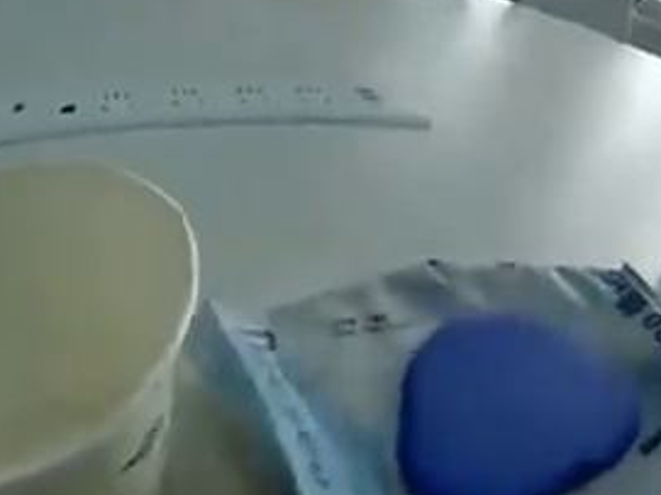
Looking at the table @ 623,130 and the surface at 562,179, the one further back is the table @ 623,130.
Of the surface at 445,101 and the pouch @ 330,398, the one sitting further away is the surface at 445,101.
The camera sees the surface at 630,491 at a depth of 14.6 centimeters.
